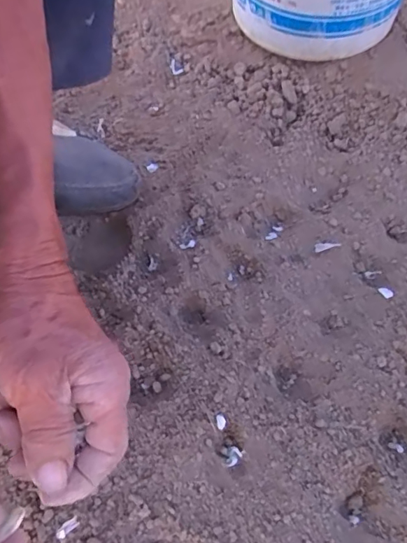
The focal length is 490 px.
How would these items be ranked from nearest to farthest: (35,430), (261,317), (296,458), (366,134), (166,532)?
(35,430) < (166,532) < (296,458) < (261,317) < (366,134)

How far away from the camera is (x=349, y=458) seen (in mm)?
383

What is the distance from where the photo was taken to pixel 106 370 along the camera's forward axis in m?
0.266

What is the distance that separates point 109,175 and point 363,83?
0.348m

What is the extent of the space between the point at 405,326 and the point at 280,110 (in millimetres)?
322

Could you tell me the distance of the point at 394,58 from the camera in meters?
0.631

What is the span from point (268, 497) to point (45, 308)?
0.736 feet

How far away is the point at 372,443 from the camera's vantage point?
0.399 m

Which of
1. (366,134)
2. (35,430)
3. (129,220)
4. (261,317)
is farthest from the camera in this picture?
(366,134)

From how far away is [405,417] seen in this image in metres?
0.416

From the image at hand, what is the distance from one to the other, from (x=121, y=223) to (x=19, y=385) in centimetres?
30.0

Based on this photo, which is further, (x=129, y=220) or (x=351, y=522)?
(x=129, y=220)

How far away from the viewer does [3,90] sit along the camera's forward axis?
268mm

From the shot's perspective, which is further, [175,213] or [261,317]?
[175,213]

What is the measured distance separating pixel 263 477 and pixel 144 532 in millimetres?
97

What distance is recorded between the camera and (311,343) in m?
0.452

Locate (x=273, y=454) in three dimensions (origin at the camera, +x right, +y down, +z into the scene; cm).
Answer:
(5.6, 14.5, 38.1)

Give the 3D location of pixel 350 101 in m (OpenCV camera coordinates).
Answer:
(0.187, -0.215, 0.624)

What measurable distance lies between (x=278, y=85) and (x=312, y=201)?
17.4 centimetres

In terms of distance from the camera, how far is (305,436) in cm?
39.2

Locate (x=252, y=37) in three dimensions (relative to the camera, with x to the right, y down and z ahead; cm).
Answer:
(6.5, -31.0, 65.5)

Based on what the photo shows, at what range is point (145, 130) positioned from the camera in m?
0.617

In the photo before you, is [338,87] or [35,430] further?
[338,87]
